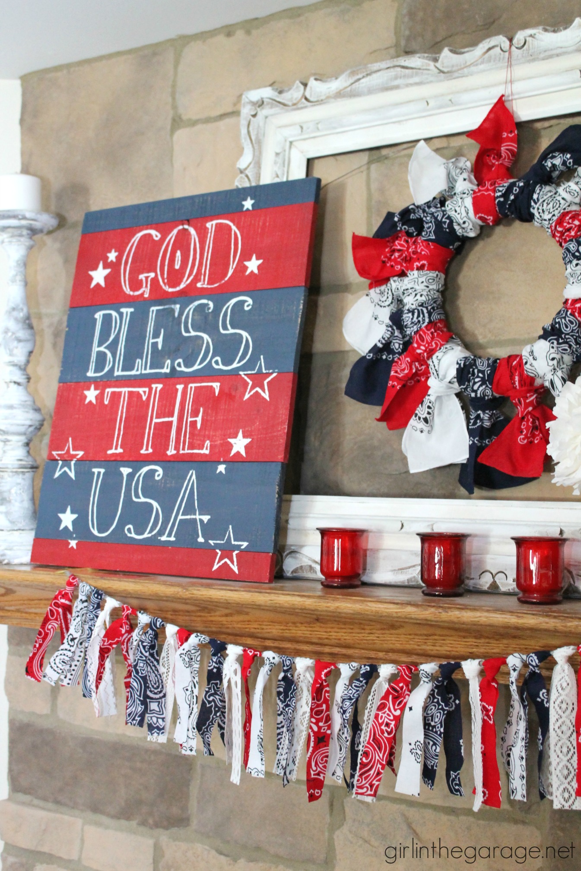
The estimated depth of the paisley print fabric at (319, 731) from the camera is 1.3 m.
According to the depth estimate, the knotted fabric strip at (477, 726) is 1.2 m from the camera.
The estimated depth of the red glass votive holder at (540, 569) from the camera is 1.2 m.
